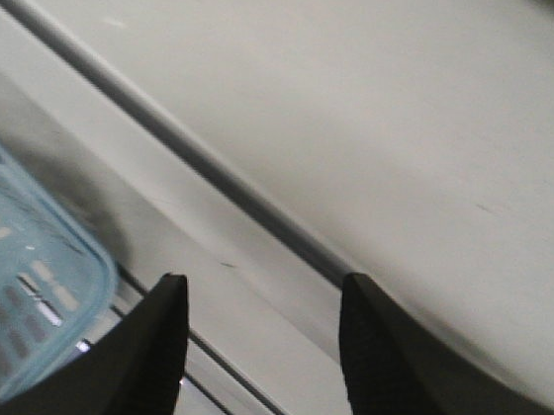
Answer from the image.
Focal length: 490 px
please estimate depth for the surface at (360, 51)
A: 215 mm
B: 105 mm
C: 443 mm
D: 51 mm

A: 215 mm

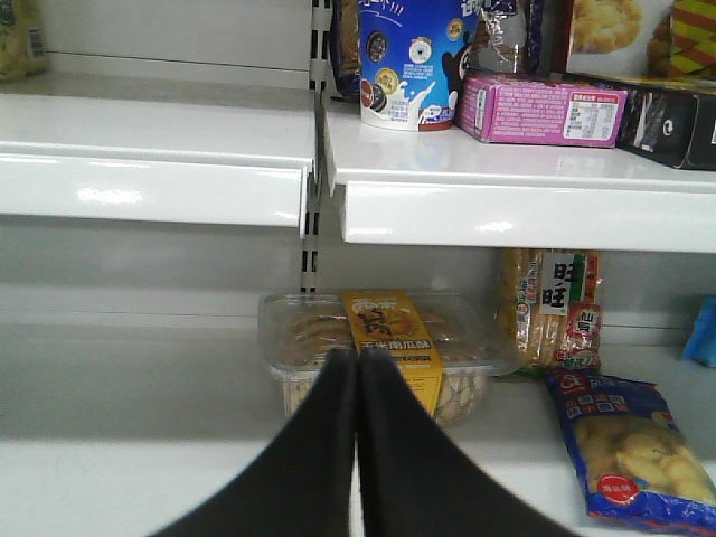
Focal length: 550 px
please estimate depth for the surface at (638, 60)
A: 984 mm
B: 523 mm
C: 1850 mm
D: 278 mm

B: 523 mm

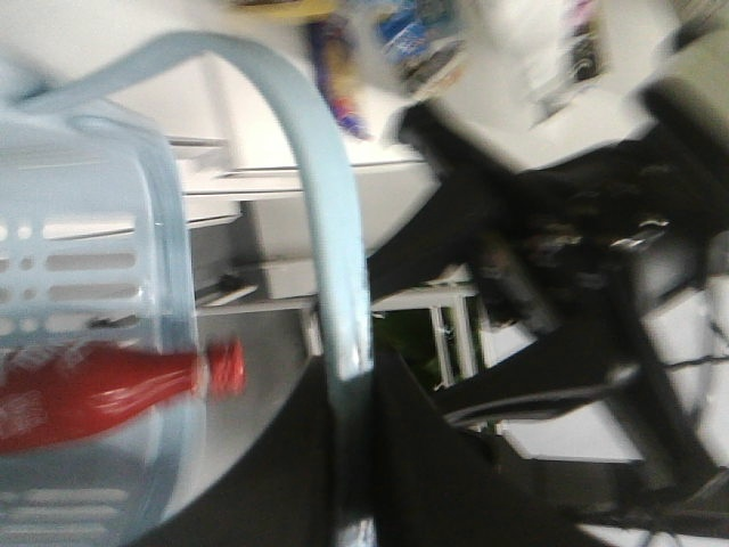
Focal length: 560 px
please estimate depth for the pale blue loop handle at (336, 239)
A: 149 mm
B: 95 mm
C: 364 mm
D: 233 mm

B: 95 mm

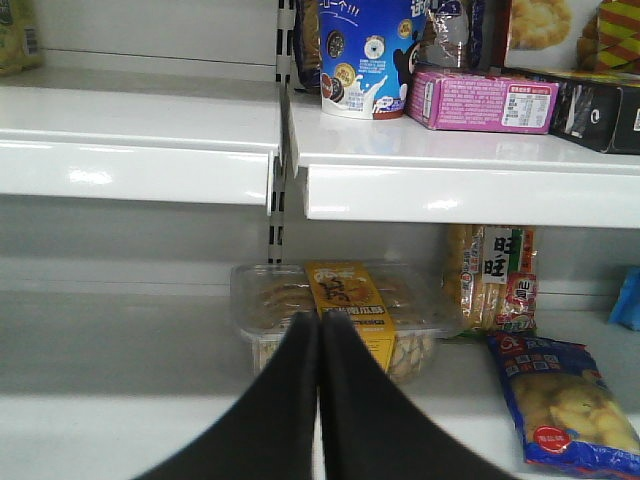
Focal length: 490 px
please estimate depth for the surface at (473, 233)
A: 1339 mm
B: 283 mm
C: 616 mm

C: 616 mm

